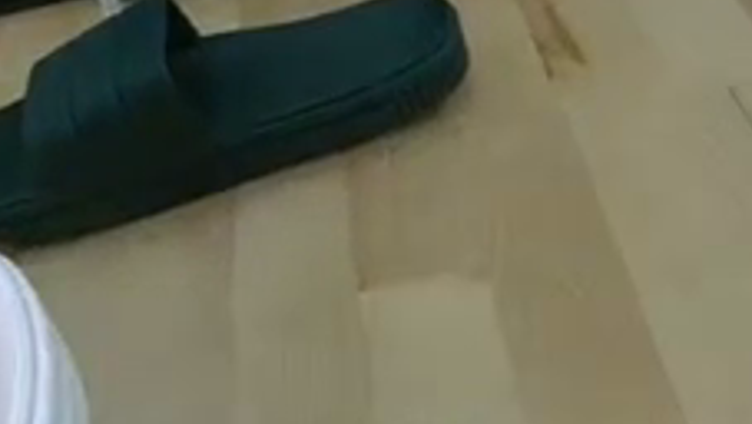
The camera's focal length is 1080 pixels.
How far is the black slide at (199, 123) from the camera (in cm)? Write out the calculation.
Actual size ≈ 8.1 cm
Edges: (161, 3), (221, 189)
Size in the image = √((221 − 161)² + (189 − 3)²) = 195 px
Depth = focal length × actual size / size in the image = 1080 × 8.1 / 195 = 44.9 cm
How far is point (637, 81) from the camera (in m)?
0.458
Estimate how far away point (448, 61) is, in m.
0.455
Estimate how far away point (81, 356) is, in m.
0.403
